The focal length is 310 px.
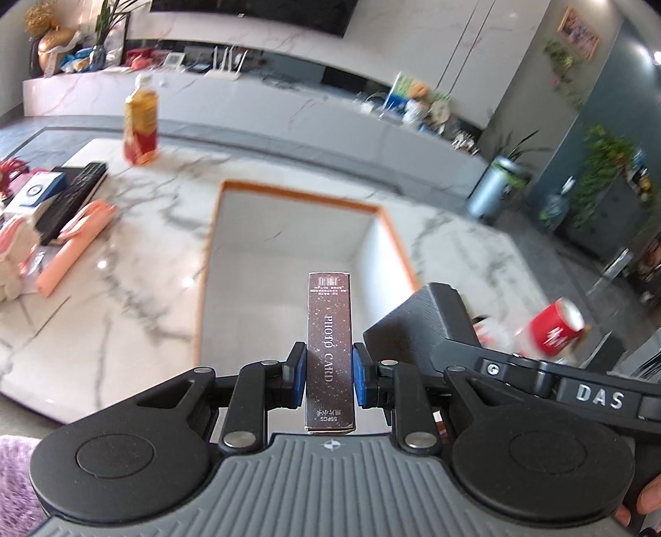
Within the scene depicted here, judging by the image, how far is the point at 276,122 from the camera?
160.1 cm

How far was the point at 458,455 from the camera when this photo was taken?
5.2cm

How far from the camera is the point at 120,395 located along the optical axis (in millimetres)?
245

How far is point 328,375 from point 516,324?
55.9cm

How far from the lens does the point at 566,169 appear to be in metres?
2.016

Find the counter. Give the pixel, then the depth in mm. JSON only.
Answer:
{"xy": [108, 298], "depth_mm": 309}

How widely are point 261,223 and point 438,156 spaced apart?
1763 millimetres

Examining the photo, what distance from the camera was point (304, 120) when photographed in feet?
5.280

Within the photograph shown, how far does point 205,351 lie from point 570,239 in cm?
314.2

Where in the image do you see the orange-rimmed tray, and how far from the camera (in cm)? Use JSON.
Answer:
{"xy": [209, 256], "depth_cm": 27.1}

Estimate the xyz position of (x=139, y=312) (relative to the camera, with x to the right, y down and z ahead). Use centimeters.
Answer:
(-22.8, 4.3, 31.5)

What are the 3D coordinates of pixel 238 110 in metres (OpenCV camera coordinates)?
(-0.531, -0.947, 1.527)

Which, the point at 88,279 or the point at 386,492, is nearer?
the point at 386,492

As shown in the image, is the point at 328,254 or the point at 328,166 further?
the point at 328,166

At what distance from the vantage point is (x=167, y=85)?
4.402 feet

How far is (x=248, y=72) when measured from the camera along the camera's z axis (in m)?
1.534

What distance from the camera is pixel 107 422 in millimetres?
55

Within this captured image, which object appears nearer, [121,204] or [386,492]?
[386,492]

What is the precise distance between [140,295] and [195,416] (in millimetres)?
329
